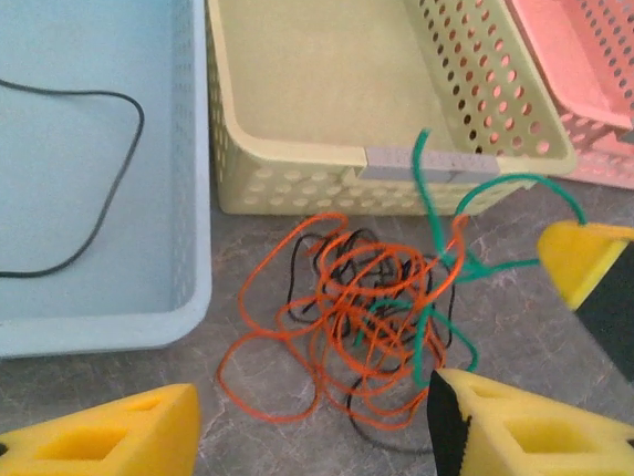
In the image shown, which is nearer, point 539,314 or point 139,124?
point 139,124

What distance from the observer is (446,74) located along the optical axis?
0.358 meters

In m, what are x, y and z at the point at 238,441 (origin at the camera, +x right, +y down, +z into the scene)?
(-0.038, 0.098, 0.210)

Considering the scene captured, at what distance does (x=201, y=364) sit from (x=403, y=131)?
0.736 ft

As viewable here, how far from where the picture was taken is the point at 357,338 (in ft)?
0.821

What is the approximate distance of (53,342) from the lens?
0.128 m

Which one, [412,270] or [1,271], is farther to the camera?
[412,270]

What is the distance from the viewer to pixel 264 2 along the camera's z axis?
345mm

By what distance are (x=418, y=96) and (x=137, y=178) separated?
23.2 centimetres

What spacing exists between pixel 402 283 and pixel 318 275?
0.165 feet

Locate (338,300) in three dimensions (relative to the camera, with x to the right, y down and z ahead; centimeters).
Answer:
(1.2, 3.6, 24.9)

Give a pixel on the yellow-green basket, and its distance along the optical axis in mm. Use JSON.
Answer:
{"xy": [291, 182], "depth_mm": 228}

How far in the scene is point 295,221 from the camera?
0.273m

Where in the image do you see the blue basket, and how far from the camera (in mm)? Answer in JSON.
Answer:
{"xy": [92, 331], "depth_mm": 132}

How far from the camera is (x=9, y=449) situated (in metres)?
0.064

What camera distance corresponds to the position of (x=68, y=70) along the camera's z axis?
26.0 centimetres

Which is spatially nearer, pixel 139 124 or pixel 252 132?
pixel 139 124

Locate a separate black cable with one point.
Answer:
(115, 186)

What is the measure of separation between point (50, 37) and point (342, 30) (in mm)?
218

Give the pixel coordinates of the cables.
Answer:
[369,298]

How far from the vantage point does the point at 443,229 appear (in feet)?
1.019
